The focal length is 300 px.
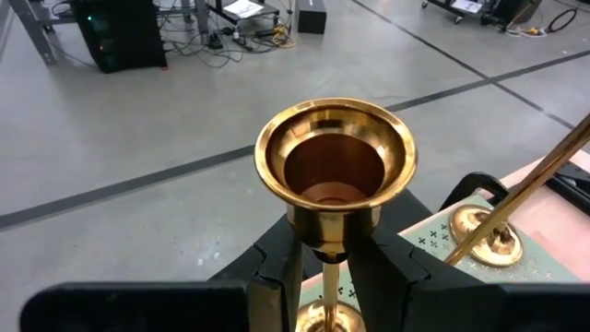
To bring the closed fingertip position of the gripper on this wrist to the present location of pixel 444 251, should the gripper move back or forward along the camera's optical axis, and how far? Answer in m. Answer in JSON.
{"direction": "forward", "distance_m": 0.161}

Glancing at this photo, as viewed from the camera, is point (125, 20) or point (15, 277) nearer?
point (15, 277)

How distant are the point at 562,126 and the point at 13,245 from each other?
11.215 ft

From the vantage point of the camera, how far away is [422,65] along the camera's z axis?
2723 mm

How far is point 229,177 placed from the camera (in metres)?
1.61

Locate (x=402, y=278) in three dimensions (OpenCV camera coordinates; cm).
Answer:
(2.1, 2.2, 6.1)

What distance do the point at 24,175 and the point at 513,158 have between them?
9.312ft

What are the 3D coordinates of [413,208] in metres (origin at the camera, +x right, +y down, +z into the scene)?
(0.355, 0.122, 0.913)

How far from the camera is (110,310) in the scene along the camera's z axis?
1.40 inches

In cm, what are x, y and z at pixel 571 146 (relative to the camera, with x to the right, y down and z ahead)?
(10.5, -0.9, 11.3)

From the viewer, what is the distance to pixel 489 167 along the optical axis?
1851 millimetres

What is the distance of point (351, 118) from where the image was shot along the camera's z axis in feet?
0.29

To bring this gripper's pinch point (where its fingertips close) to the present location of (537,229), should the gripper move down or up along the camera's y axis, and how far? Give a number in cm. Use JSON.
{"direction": "down", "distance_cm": 7.7}

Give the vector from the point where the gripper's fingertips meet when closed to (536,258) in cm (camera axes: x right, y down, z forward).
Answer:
(21.1, 6.4, 16.4)

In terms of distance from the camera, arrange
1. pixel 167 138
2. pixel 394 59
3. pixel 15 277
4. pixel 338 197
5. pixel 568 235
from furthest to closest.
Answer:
pixel 394 59
pixel 167 138
pixel 15 277
pixel 568 235
pixel 338 197

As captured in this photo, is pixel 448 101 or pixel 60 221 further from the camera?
pixel 448 101

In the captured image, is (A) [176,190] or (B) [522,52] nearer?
(A) [176,190]

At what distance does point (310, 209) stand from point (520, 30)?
4.66m

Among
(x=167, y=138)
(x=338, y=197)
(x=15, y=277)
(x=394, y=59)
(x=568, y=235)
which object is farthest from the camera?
(x=394, y=59)

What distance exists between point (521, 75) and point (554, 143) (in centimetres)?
98.8

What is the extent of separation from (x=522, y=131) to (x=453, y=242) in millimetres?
2409

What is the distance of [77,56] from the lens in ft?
7.64

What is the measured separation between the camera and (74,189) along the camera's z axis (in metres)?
1.47

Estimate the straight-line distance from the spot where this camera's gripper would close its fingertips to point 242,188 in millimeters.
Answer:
1486

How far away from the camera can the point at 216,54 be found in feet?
8.31

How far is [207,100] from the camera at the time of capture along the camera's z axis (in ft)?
6.81

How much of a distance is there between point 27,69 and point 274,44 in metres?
1.90
